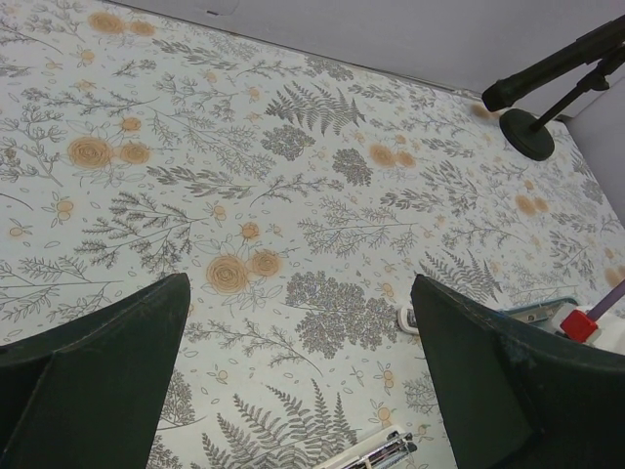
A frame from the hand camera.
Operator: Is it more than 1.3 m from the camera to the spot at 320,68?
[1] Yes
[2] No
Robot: 2
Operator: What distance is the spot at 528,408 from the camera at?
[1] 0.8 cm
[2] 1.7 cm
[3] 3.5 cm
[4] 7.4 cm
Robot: 4
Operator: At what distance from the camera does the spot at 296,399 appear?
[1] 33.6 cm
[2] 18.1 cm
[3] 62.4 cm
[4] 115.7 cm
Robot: 1
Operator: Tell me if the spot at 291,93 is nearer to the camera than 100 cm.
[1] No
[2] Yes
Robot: 2
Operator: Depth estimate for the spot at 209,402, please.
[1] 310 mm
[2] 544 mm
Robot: 1
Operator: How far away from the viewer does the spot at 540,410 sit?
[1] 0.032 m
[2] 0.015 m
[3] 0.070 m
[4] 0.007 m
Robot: 3
